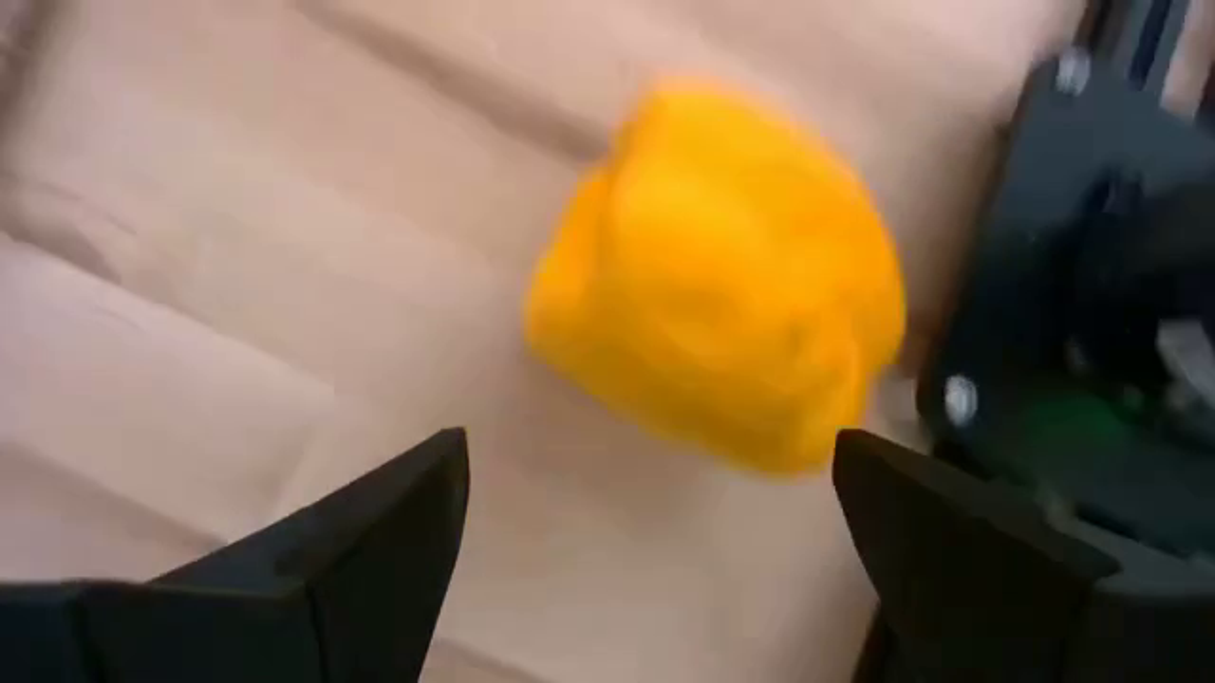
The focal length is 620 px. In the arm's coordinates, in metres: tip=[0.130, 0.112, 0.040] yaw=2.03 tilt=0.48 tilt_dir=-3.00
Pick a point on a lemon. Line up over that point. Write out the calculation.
Lemon: pixel (718, 355)
Where the gripper would land: (607, 431)
Gap right in the image ≈ 0.009 m
Gap up in the image ≈ 0.017 m
Image right, in the arm's axes = (cos(yaw), sin(yaw)) = (cos(2.03), sin(2.03)) = (-0.443, 0.896)
Image up, in the arm's axes = (-sin(yaw), cos(yaw)) = (-0.896, -0.443)
Move = gap right × image right + gap up × image up = 0.009 × (-0.443, 0.896) + 0.017 × (-0.896, -0.443) = (-0.019, 0.001) m
Target = tip + move = (0.130, 0.112) + (-0.019, 0.001) = (0.111, 0.113) m
Length of the move = √((-0.019)² + 0.001²) = 0.019 m
Lined up before moving (within 0.02 m)? 0.019 < 0.02, so yes
